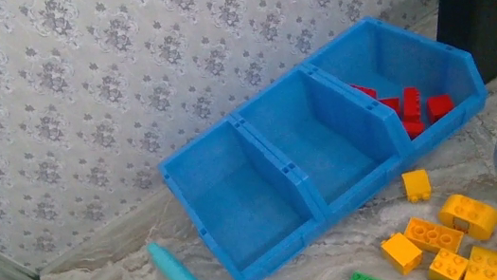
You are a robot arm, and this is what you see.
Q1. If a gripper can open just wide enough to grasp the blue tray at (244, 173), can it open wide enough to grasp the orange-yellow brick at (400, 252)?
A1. Yes.

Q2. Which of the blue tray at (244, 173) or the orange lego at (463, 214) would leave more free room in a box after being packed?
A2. The orange lego.

